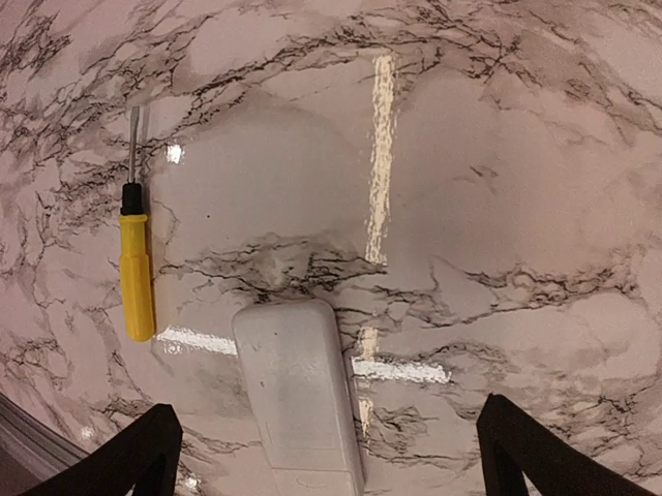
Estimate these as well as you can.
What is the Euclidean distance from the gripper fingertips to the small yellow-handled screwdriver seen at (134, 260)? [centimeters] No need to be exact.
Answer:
That's about 16 cm.
